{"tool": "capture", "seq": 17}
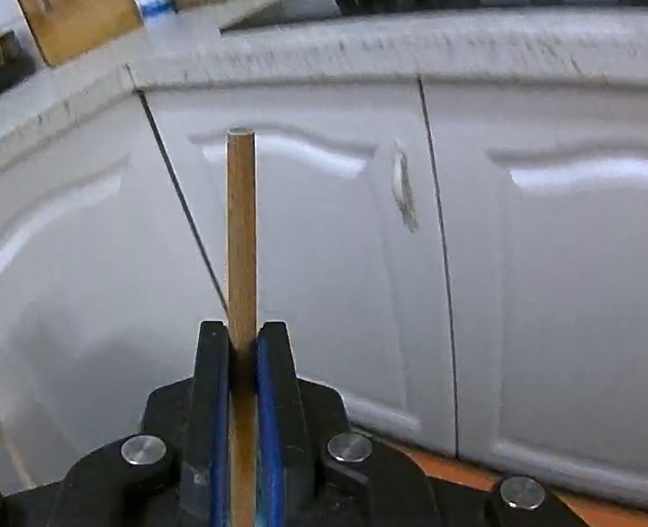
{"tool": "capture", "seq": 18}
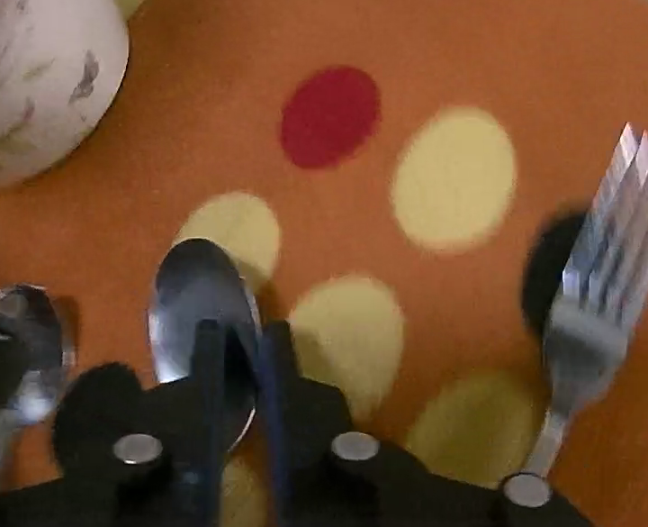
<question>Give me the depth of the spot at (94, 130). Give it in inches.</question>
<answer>6.5 inches</answer>
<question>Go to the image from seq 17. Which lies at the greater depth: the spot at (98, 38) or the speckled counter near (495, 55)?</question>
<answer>The spot at (98, 38)</answer>
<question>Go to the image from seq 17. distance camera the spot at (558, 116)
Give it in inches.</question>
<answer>18.8 inches</answer>
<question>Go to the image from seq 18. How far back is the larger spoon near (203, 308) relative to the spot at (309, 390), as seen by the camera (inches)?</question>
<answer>1.1 inches</answer>
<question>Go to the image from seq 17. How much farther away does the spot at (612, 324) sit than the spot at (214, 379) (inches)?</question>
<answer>19.0 inches</answer>
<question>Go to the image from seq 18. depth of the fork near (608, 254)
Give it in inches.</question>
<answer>4.9 inches</answer>
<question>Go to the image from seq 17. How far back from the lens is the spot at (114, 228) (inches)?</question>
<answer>31.3 inches</answer>
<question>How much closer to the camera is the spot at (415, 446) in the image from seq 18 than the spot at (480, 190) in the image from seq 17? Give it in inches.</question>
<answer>18.1 inches</answer>
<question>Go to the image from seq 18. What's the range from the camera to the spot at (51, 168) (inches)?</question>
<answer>6.4 inches</answer>
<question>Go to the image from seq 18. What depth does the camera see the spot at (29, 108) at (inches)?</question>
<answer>5.4 inches</answer>
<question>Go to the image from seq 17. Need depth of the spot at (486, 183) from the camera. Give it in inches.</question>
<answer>22.5 inches</answer>
